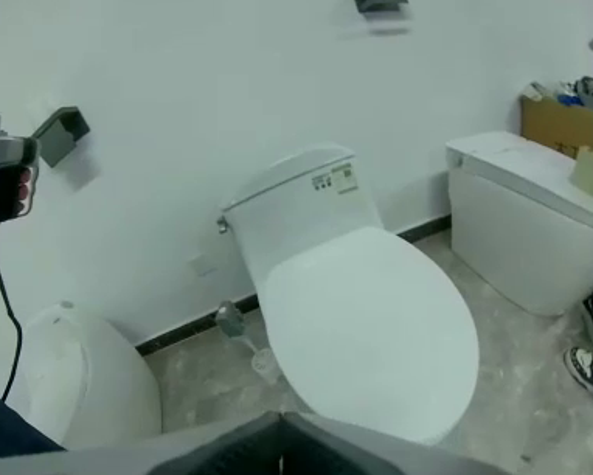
Query: Estimate the camera's range to the lid at (365, 318).
Result: roughly 37 centimeters
Query: camera to the spot at (371, 160) distance pls
Result: roughly 94 centimeters
